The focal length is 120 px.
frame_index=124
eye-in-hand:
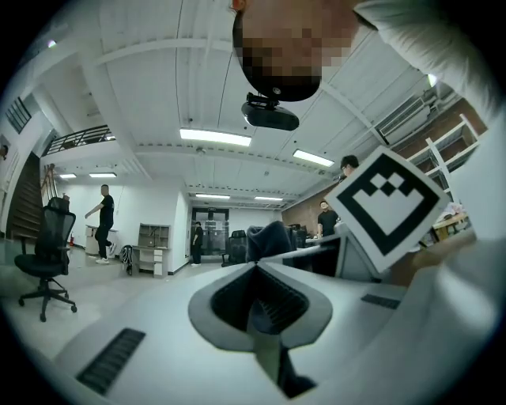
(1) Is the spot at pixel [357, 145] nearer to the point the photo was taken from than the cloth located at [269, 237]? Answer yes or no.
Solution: no
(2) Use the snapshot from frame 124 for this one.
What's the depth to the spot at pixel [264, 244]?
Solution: It's 0.15 m away.
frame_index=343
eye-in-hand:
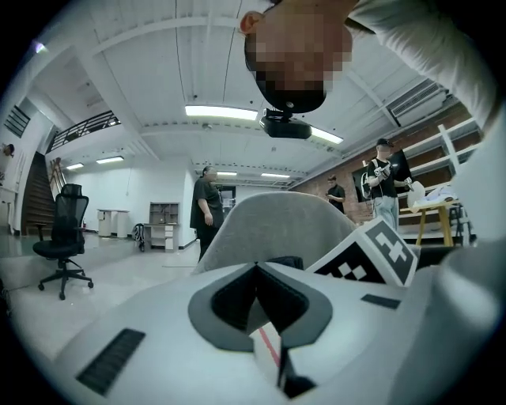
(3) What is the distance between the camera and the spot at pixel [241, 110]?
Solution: 1.69 m from the camera.
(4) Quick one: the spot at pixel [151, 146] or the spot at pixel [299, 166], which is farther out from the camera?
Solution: The spot at pixel [299, 166] sits farther back.
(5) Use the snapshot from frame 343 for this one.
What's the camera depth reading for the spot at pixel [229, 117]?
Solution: I'd estimate 2.30 m.
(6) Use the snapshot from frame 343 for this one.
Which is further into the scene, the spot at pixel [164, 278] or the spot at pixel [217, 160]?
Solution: My answer is the spot at pixel [217, 160].
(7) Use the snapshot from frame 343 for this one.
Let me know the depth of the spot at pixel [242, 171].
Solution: That's 4.83 m.
